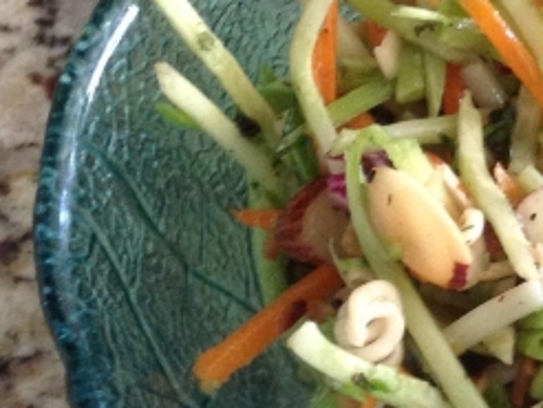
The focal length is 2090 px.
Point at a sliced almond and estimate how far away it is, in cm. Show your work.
Location: (420, 230)
Edges: (376, 173), (464, 285)
Size in pixels = sqrt((464 - 376)^2 + (285 - 173)^2) = 142 px
Physical size ≈ 1.7 cm
Distance = focal length * physical size / size in pixels = 2090 * 1.7 / 142 = 25.0 cm
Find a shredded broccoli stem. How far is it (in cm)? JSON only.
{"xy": [480, 406], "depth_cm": 25.3}
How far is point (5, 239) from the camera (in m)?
0.325
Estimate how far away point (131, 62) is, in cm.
28.3
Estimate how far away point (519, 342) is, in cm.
25.4
